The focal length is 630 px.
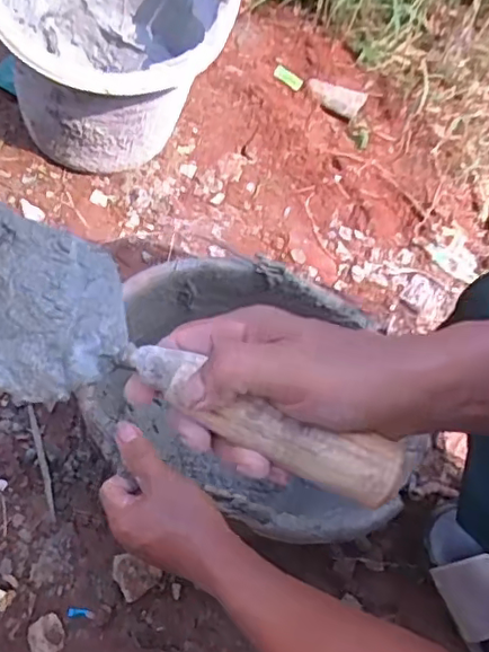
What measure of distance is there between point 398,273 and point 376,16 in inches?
17.23

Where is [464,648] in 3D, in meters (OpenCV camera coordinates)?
(0.220, 0.335, 0.697)

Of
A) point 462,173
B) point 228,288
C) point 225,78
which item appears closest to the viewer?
point 228,288

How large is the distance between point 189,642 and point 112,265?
0.435 meters

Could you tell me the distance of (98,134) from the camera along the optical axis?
67.0 cm

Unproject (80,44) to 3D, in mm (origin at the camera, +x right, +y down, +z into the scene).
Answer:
(-212, -356, 788)

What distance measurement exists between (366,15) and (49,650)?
0.985 metres

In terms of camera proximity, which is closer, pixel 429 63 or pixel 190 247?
pixel 190 247

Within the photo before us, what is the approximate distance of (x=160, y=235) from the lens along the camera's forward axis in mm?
773

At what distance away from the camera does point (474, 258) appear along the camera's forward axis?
0.923 meters

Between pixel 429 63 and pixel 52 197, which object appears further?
pixel 429 63

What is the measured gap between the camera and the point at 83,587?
23.07 inches

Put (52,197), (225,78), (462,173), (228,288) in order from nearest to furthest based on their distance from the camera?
(228,288), (52,197), (225,78), (462,173)

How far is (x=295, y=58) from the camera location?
100.8 cm

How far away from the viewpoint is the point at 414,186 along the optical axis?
38.37 inches

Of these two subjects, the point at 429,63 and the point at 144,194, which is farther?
the point at 429,63

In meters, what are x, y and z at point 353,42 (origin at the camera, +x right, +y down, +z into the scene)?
(0.155, -0.436, 1.045)

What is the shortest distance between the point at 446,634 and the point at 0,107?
30.94 inches

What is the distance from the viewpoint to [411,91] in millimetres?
1040

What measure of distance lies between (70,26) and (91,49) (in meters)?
0.037

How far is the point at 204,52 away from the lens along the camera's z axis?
2.064 ft

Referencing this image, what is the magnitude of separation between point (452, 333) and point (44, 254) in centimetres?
20.6

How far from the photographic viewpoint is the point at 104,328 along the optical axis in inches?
13.13
